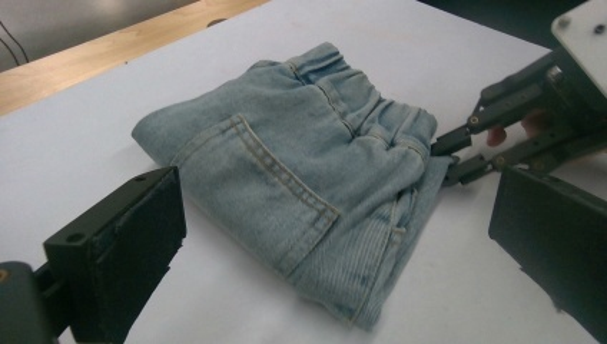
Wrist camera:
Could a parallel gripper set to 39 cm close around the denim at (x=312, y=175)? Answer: yes
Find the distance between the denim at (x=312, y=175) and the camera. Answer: 19.3 cm
